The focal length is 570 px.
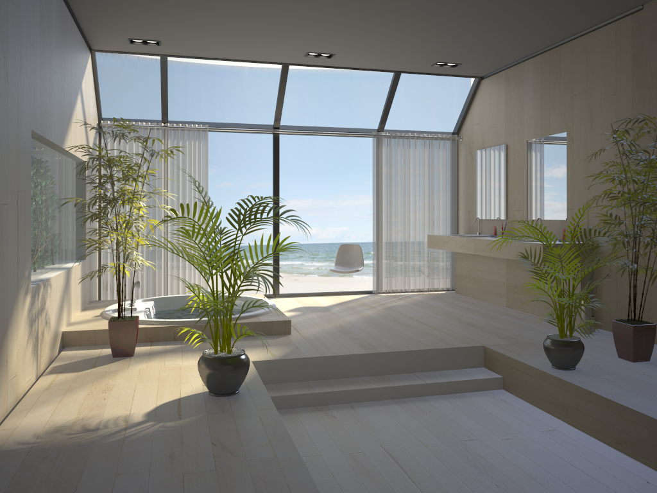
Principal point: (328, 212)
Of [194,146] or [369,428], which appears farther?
[194,146]

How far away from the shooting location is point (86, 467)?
2325 mm

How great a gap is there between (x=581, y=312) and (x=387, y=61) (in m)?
3.32

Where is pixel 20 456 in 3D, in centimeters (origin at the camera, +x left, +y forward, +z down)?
(132, 243, 105)

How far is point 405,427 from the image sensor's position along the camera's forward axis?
3475 millimetres

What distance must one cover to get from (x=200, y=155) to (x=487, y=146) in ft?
11.4

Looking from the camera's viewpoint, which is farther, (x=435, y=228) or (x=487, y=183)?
(x=435, y=228)

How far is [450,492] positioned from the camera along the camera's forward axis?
266cm

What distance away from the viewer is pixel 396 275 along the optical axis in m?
7.37

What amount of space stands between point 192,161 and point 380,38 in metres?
2.65

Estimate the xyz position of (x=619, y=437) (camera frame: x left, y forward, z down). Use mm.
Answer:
(-1596, 3115, 1234)

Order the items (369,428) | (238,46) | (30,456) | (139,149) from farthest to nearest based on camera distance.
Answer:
1. (139,149)
2. (238,46)
3. (369,428)
4. (30,456)

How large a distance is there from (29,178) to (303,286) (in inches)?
564

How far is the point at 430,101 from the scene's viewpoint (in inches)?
693

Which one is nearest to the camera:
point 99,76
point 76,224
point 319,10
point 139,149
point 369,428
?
point 369,428

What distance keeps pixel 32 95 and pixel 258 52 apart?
2920mm

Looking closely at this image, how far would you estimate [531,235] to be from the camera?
612 cm

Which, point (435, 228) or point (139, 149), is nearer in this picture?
point (139, 149)

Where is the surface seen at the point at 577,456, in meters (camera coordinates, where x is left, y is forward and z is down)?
(-1.34, 3.06, 1.31)

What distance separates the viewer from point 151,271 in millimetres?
6624

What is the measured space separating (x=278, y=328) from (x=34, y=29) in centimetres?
289

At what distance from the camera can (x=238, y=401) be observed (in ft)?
10.3

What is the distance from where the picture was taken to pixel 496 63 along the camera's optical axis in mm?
6452
